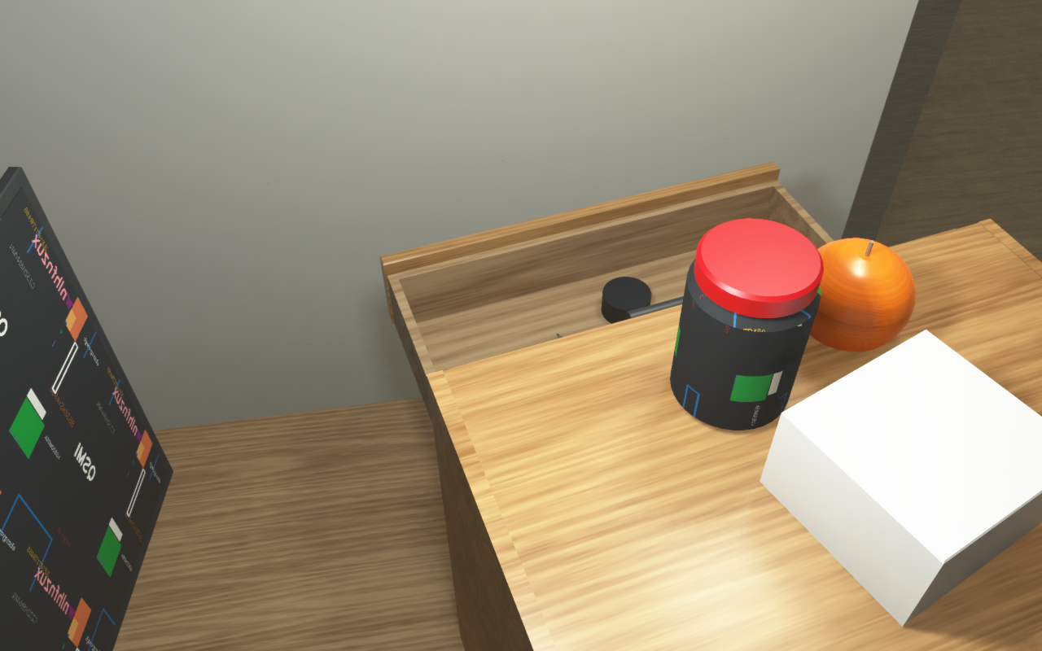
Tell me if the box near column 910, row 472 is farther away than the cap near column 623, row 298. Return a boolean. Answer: False
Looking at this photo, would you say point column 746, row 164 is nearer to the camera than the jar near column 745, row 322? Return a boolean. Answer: False
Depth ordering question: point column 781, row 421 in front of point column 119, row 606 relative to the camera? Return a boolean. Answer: True
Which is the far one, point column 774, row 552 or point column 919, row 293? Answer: Point column 919, row 293
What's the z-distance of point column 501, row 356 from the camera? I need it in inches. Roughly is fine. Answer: Roughly 21 inches
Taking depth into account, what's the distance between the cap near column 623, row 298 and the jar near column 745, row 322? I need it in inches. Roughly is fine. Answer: Roughly 14 inches
